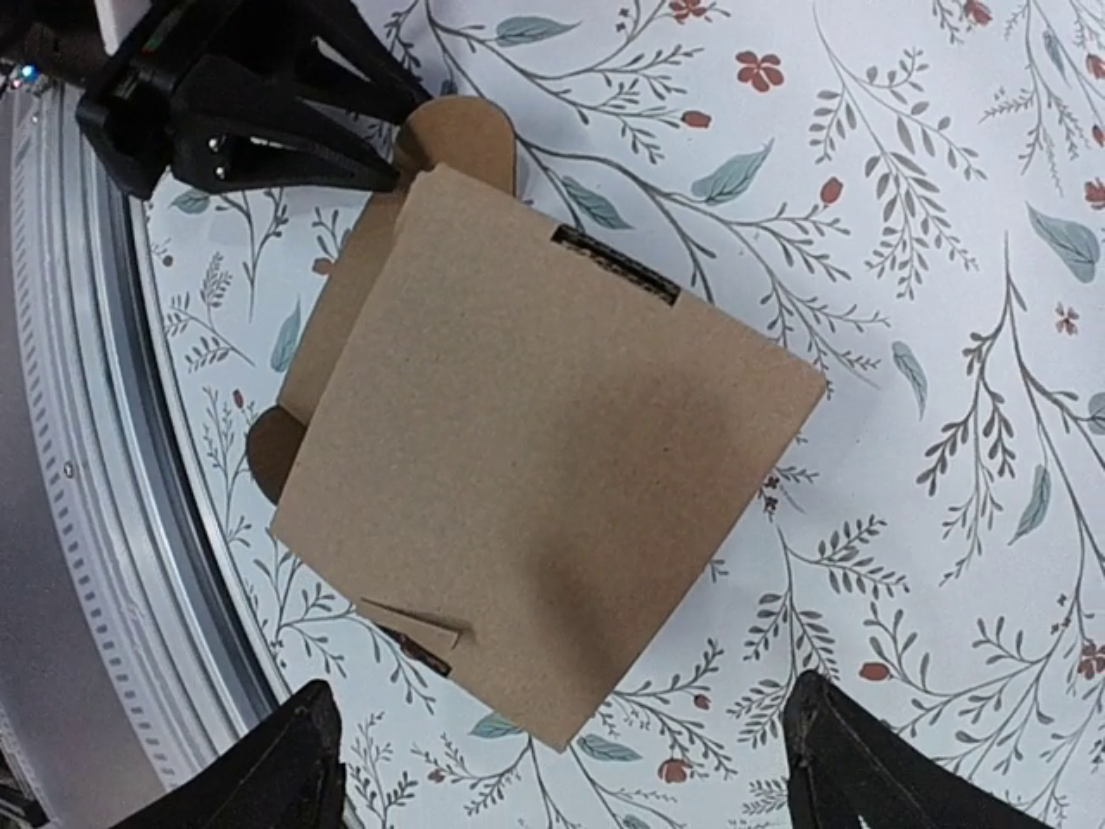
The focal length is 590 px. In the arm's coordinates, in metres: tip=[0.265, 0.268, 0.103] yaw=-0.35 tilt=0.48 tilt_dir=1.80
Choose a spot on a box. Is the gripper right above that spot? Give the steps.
Box: pixel (520, 436)
Spot straight below the gripper: (602, 639)
Offset right in the image ≈ -0.017 m
Offset up in the image ≈ 0.047 m
Image right, in the arm's axes = (cos(yaw), sin(yaw)) = (cos(-0.35), sin(-0.35)) = (0.939, -0.343)
Image up, in the arm's axes = (-sin(yaw), cos(yaw)) = (0.343, 0.939)
Move = offset right * image right + offset up * image up = -0.017 * (0.939, -0.343) + 0.047 * (0.343, 0.939) = (0.000, 0.050) m
Target = tip + move = (0.265, 0.268) + (0.000, 0.050) = (0.265, 0.318) m
Distance to move = sqrt(0.000^2 + 0.050^2) = 0.050 m
Lined up (within 0.02 m)? 0.050 >= 0.02, so no
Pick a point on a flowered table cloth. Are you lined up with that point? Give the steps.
Flowered table cloth: pixel (869, 177)
Spot straight below the gripper: (602, 639)
Offset right in the image ≈ 0.079 m
Offset up in the image ≈ 0.122 m
Image right, in the arm's axes = (cos(yaw), sin(yaw)) = (cos(-0.35), sin(-0.35)) = (0.939, -0.343)
Image up, in the arm's axes = (-sin(yaw), cos(yaw)) = (0.343, 0.939)
Move = offset right * image right + offset up * image up = 0.079 * (0.939, -0.343) + 0.122 * (0.343, 0.939) = (0.116, 0.087) m
Target = tip + move = (0.265, 0.268) + (0.116, 0.087) = (0.381, 0.355) m
Distance to move = sqrt(0.116^2 + 0.087^2) = 0.145 m
Lined up (within 0.02 m)? 0.145 >= 0.02, so no
